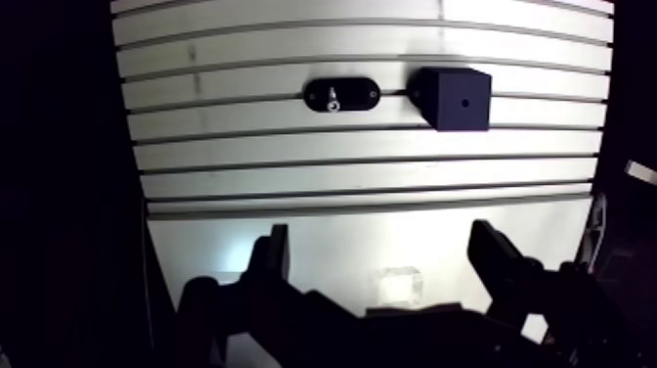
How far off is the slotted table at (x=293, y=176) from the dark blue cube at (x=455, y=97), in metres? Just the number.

0.258

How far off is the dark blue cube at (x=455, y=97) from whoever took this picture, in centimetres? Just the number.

43.6

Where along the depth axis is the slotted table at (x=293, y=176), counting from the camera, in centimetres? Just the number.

55.9

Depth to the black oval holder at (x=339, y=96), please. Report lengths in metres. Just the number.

0.490

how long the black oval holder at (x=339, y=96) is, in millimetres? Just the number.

105

